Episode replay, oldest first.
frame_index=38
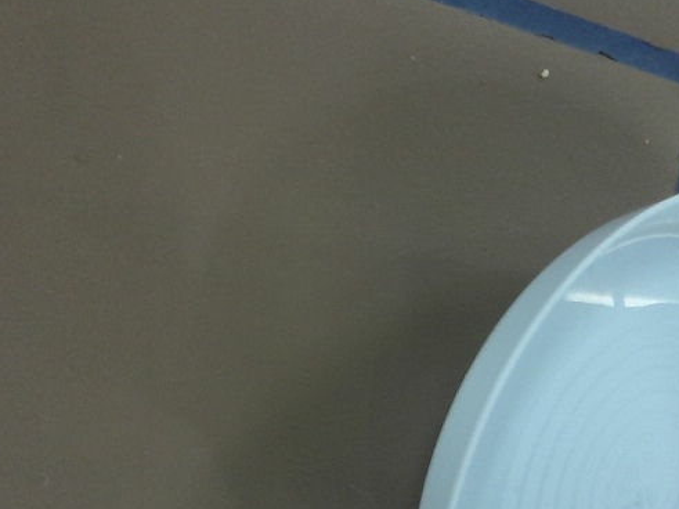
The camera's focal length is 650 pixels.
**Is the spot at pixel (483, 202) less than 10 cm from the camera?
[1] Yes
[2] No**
2

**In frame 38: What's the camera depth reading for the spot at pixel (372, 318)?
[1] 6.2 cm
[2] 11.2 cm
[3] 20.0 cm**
3

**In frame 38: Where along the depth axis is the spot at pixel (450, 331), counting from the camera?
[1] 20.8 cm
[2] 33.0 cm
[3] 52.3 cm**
1

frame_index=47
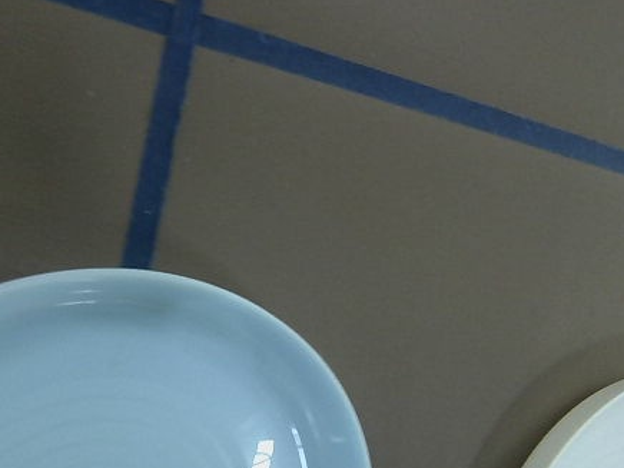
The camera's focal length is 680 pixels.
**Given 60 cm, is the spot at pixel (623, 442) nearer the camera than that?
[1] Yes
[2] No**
1

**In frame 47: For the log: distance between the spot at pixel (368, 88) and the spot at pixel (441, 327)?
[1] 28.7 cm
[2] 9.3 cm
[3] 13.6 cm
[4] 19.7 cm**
2

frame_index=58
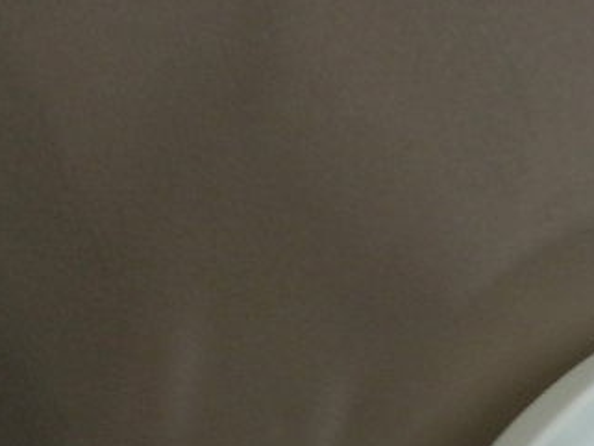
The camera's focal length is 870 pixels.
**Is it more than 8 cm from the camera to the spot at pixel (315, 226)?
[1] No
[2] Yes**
2

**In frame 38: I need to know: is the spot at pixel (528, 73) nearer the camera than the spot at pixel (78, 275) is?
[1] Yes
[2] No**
2

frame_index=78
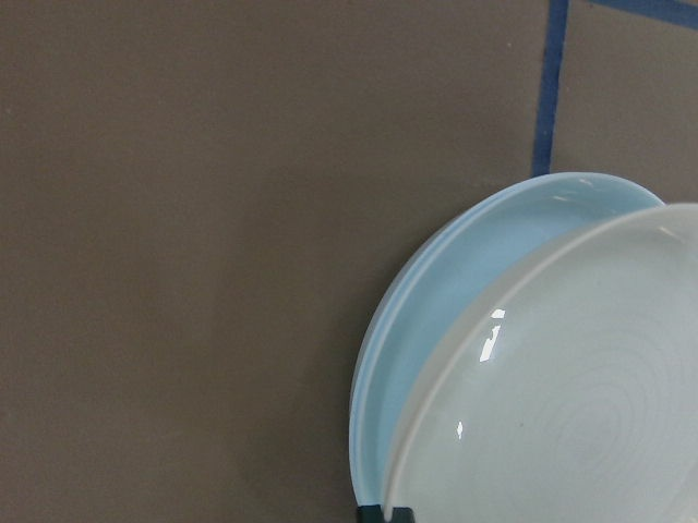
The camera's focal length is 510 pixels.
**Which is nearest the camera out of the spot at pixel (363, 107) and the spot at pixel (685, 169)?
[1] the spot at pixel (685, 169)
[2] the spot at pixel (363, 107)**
2

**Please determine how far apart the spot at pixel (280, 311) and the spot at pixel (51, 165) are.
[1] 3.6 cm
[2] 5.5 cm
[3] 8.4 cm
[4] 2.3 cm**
3

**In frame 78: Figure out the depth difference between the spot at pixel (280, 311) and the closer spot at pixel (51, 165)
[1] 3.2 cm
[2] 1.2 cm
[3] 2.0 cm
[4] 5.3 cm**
1

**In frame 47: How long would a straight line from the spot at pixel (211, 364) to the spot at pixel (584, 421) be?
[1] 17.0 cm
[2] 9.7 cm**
1

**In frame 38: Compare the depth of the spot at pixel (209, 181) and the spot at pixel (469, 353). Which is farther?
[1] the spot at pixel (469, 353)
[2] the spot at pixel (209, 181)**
1

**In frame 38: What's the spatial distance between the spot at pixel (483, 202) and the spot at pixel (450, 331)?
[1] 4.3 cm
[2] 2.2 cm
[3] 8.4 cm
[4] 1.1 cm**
1

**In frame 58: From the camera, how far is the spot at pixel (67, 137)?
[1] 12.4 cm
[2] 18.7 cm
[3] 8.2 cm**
1

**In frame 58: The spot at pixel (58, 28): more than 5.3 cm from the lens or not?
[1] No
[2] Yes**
2

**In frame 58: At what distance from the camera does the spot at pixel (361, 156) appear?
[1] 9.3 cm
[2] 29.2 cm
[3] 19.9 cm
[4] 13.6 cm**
4

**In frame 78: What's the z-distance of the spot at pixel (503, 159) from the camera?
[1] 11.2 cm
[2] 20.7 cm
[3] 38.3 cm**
2

